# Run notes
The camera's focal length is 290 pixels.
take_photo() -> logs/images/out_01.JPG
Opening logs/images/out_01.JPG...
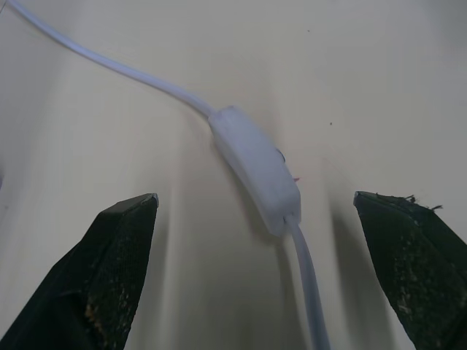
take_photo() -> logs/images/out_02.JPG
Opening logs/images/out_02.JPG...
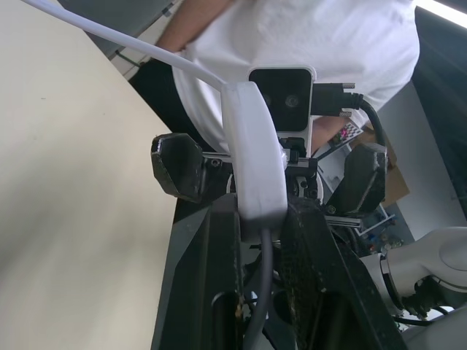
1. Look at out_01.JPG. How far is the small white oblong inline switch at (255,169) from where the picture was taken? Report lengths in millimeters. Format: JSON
{"answer_mm": 106}
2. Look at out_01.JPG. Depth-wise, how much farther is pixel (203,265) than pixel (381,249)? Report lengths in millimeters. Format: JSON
{"answer_mm": 32}
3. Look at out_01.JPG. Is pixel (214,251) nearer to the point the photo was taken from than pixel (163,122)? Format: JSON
{"answer": true}
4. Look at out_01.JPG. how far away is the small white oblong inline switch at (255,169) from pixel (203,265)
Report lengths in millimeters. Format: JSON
{"answer_mm": 45}
